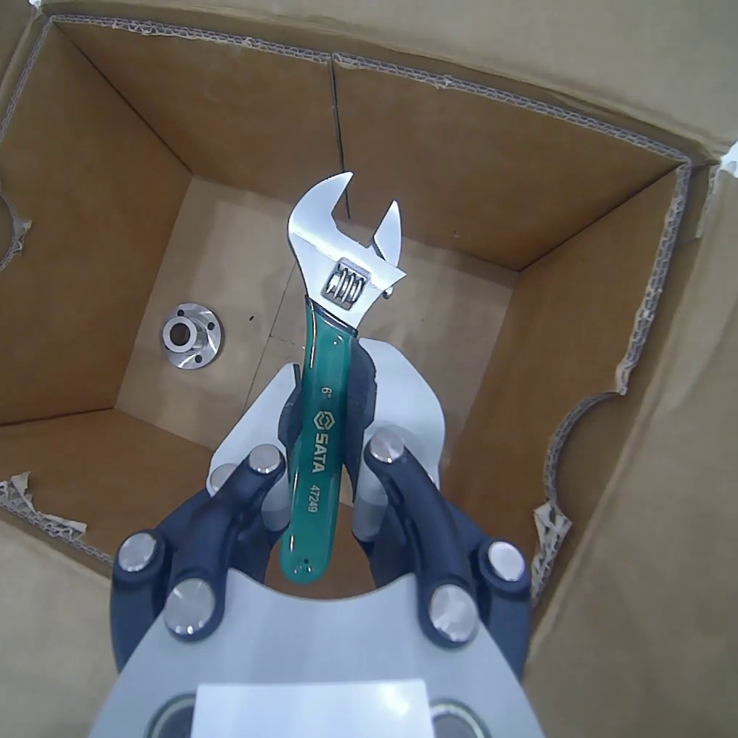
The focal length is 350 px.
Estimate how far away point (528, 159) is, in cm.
14.9
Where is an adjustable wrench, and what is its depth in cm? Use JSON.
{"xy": [343, 291], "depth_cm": 12.0}
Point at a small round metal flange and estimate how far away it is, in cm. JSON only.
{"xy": [193, 335], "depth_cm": 28.2}
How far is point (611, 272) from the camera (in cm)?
15.1
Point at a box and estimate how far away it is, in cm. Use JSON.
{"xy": [605, 240], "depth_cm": 16.1}
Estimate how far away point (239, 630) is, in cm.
5.7
